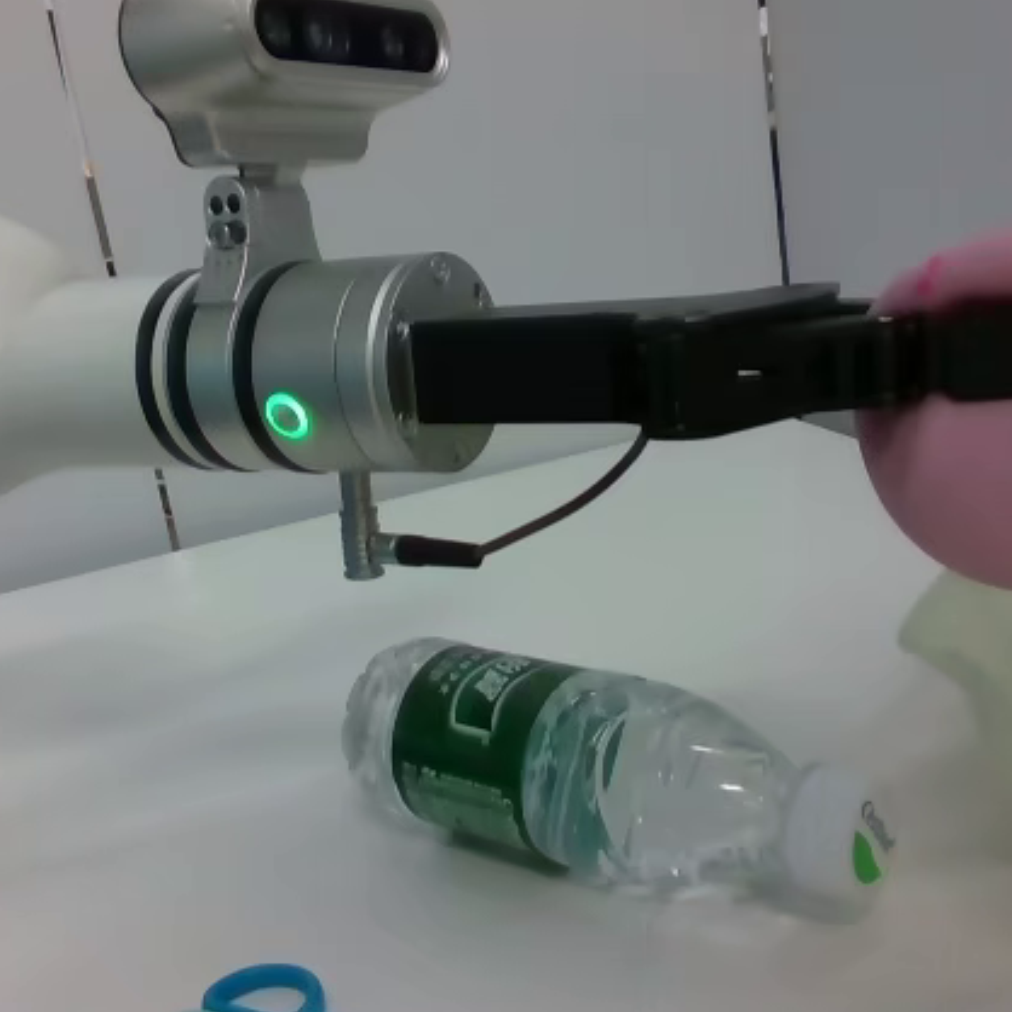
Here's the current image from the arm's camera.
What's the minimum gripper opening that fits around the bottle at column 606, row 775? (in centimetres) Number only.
6
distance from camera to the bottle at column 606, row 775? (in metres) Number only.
0.41
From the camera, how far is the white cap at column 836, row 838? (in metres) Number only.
0.38
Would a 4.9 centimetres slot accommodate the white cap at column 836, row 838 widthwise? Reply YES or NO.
YES
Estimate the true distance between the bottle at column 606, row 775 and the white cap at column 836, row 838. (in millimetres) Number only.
66
